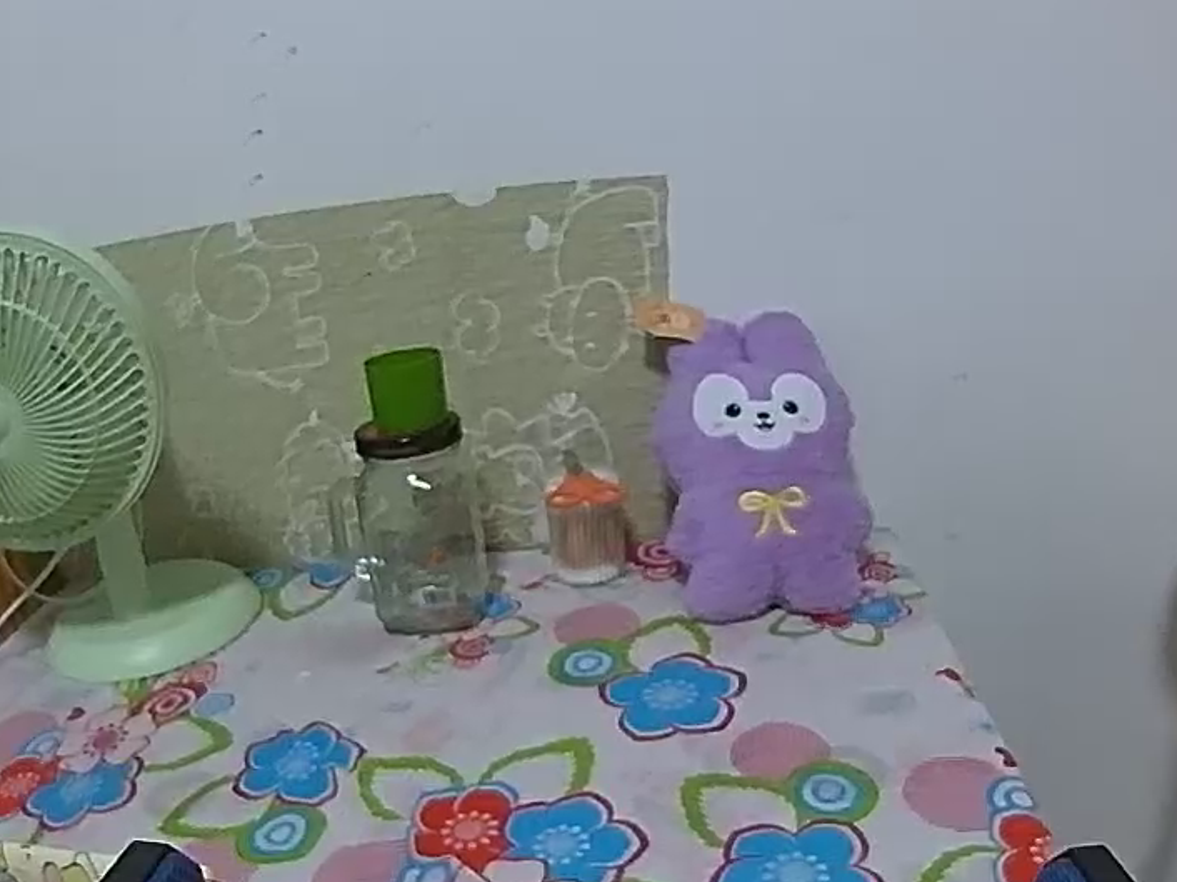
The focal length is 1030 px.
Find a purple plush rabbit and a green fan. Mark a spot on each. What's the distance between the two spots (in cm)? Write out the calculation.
Purple plush rabbit: pixel (749, 435), depth ≈ 66.8 cm
Green fan: pixel (7, 359), depth ≈ 52.4 cm
Gap in the image plane ≈ 44.9 cm
Depth gap = 66.8 - 52.4 = 14.4 cm
Straight-line distance = √(gap in the image plane² + depth gap²) = √(44.9² + 14.4²) = 47.2 cm
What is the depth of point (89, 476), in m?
0.58
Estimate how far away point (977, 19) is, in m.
0.65
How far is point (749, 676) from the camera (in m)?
0.61
